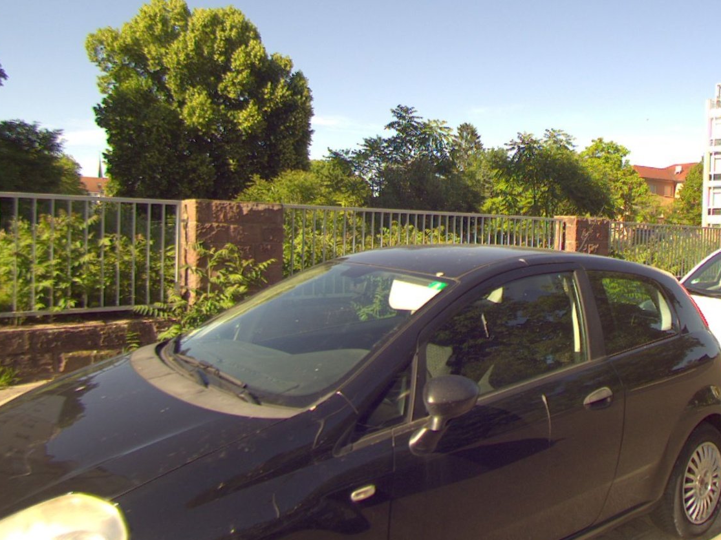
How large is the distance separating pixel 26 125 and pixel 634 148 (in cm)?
6563

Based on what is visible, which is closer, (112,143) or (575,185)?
(575,185)

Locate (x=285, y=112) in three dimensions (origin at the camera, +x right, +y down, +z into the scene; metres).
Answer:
(-5.84, -11.95, 50.87)

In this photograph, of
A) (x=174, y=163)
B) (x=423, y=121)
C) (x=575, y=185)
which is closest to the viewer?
(x=575, y=185)

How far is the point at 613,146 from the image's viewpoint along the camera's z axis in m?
72.2

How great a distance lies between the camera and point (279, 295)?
128 inches

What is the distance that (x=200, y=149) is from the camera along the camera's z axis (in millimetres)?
49452

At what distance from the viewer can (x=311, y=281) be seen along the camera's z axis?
3265 millimetres

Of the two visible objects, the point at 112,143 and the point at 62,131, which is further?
the point at 112,143

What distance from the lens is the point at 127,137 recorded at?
164 ft

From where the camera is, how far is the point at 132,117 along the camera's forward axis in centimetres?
4834

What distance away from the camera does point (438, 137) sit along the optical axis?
26.1 metres

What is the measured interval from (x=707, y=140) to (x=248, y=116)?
48276 mm

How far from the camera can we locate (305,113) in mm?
51632

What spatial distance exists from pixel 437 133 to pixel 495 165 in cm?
274

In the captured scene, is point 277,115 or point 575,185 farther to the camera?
point 277,115

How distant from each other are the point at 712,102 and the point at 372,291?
2947 inches

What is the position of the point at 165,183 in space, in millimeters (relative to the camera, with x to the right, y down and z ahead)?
(-14060, -6050, 47885)

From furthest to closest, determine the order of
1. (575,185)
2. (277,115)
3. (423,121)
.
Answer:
(277,115), (423,121), (575,185)

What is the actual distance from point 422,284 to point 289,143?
49796mm

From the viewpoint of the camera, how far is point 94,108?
49865mm

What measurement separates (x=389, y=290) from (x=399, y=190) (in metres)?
13.9

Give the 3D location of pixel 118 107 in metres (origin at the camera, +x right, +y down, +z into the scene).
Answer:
(-17.85, -11.64, 49.09)
